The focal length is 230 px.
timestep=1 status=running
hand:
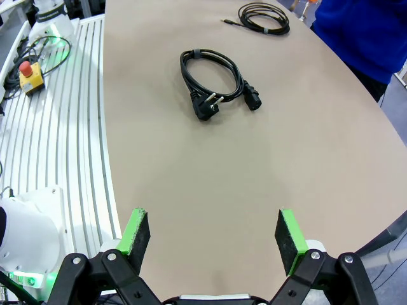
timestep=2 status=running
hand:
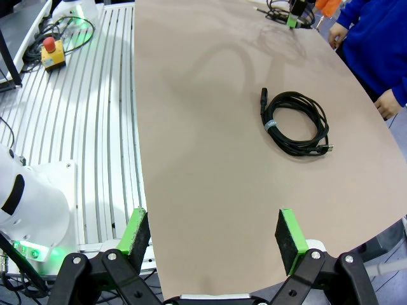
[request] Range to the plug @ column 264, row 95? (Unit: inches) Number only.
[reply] 15.9
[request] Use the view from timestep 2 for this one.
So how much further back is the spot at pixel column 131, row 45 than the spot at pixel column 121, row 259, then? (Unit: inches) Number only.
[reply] 23.2
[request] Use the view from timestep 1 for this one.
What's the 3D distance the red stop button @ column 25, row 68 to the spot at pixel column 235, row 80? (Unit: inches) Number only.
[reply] 24.0
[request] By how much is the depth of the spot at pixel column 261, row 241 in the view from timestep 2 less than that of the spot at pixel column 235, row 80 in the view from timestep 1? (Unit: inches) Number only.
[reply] 4.3
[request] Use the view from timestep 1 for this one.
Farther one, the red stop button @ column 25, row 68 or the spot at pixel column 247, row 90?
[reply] red stop button @ column 25, row 68
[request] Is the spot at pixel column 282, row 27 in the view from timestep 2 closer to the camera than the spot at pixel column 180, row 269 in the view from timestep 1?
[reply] No
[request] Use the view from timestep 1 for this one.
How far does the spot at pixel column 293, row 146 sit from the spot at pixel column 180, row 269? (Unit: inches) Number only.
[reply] 10.0
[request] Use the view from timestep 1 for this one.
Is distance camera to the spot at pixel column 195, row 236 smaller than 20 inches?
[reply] Yes
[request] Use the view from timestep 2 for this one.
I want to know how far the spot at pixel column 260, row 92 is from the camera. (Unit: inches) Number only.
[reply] 16.9
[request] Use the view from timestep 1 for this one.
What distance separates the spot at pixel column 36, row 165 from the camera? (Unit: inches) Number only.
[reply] 18.1
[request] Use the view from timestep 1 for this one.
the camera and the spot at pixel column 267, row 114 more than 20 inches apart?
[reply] No
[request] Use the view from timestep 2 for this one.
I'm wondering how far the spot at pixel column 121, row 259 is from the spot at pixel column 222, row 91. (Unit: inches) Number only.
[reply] 14.8
